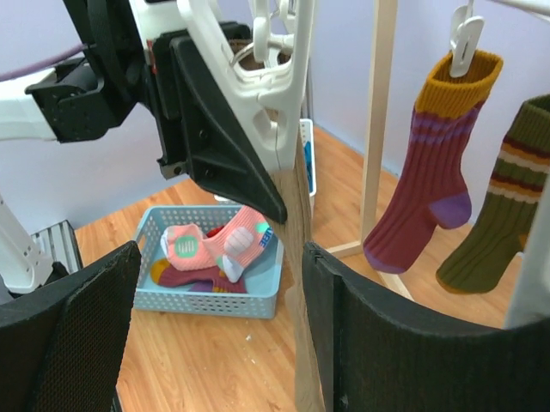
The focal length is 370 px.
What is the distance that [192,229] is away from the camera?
2.346 feet

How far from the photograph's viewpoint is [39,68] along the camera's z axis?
0.34m

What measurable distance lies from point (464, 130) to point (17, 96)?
417 mm

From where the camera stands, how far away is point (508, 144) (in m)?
0.36

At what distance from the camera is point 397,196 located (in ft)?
1.42

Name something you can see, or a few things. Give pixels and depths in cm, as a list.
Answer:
- olive striped sock (507, 206): 39.6 cm
- maroon sock (430, 172): 39.7 cm

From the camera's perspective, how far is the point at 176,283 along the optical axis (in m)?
0.70

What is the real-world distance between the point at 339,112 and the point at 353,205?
0.29 metres

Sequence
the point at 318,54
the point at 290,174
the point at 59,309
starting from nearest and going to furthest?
the point at 59,309, the point at 290,174, the point at 318,54

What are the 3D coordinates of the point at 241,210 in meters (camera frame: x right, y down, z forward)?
(-0.064, 0.009, 0.699)

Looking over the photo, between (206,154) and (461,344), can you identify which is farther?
(206,154)

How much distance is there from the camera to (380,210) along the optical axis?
80.3 centimetres

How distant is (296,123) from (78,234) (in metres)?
0.82

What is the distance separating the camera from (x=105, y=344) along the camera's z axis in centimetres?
10.3

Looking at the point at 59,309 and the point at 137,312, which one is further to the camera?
the point at 137,312

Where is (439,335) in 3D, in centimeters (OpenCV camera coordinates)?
(2.3, 1.8, 5.3)

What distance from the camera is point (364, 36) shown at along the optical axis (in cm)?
79.9
